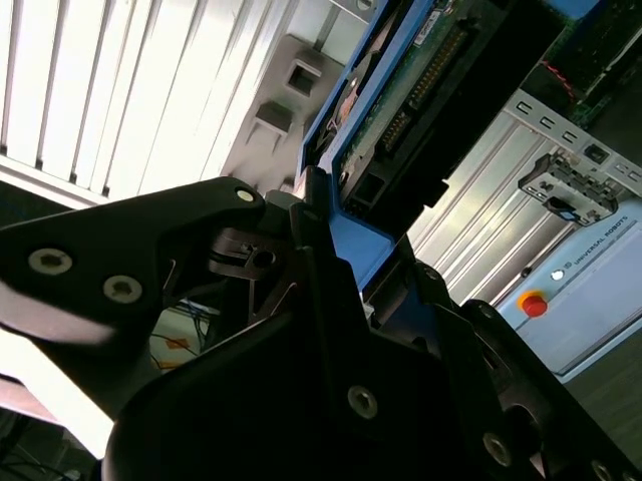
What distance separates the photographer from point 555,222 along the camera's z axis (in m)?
0.523

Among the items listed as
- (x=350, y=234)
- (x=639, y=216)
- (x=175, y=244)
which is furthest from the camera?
(x=639, y=216)

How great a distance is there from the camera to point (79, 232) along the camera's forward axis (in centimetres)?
7.6

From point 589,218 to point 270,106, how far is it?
0.339 meters

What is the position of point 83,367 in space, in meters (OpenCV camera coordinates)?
(-0.040, 0.022, 0.066)

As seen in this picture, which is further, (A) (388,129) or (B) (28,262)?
(A) (388,129)

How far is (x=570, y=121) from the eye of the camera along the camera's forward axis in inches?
10.97

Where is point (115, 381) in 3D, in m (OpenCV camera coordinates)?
(-0.034, 0.024, 0.066)

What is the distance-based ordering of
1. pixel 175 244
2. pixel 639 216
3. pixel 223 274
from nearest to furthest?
pixel 175 244 → pixel 223 274 → pixel 639 216

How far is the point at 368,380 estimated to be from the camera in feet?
0.234

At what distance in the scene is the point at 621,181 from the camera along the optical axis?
30.2 cm

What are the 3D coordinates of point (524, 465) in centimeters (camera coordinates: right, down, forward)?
(3.6, 4.1, 7.0)

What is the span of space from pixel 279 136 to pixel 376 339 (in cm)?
39.0

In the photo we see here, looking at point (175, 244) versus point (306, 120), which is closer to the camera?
point (175, 244)

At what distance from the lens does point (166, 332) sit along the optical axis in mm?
1570

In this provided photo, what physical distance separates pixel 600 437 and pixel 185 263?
10.7 centimetres

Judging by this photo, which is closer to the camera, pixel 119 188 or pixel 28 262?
pixel 28 262

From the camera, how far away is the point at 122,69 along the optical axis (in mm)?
419

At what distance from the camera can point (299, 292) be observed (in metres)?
0.090

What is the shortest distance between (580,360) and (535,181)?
17.28 inches

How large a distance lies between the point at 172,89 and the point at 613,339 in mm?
710

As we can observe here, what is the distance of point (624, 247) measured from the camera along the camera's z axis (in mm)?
499
